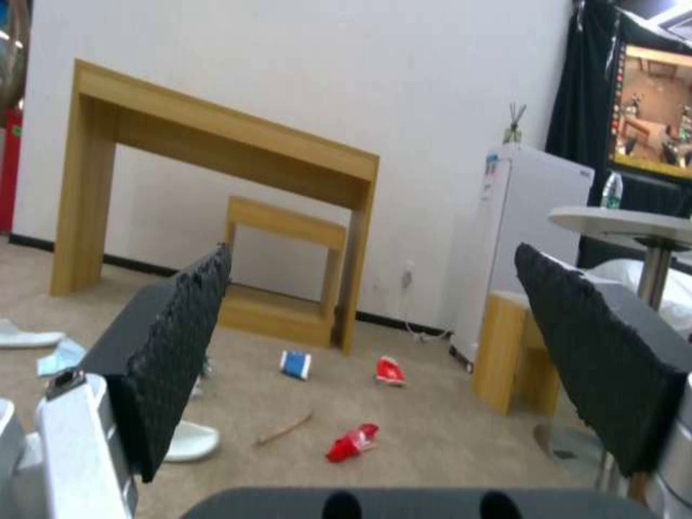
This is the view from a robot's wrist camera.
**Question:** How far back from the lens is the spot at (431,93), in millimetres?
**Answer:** 2332 millimetres

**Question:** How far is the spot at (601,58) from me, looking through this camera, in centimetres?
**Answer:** 255.7 centimetres

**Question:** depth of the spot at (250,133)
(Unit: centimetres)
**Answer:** 156.0 centimetres

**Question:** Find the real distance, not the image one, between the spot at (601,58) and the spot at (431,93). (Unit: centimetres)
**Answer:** 140.3 centimetres

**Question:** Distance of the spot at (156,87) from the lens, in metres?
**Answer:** 1.469 metres

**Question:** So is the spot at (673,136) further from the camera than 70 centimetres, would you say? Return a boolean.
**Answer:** true

